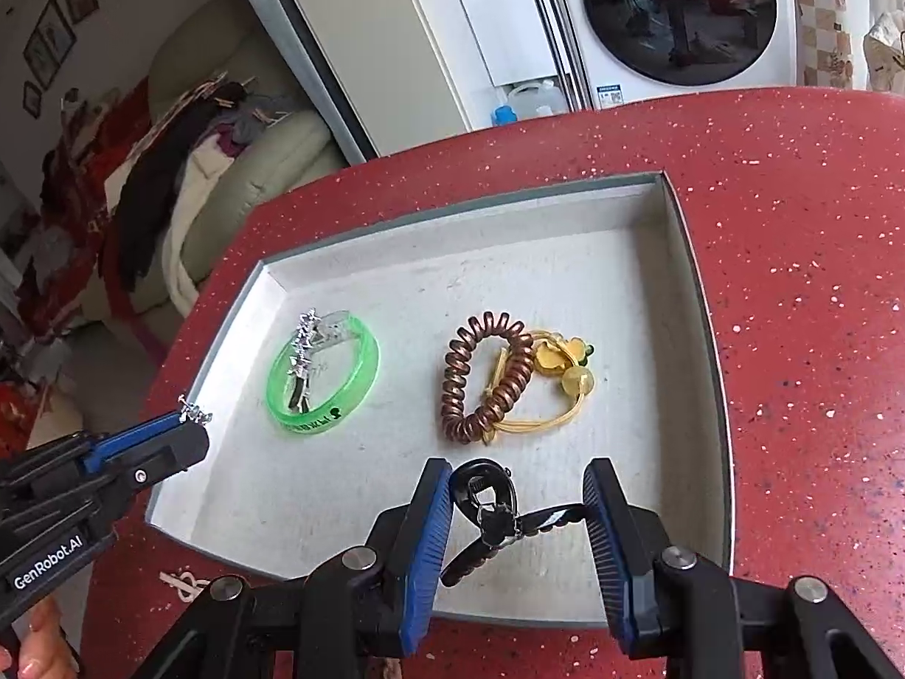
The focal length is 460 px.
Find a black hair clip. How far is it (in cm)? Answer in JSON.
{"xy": [497, 519], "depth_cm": 11.3}
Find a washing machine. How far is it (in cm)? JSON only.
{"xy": [706, 29], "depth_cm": 84.0}
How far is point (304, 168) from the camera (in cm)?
92.0
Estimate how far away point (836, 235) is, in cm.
20.3
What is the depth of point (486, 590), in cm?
15.7
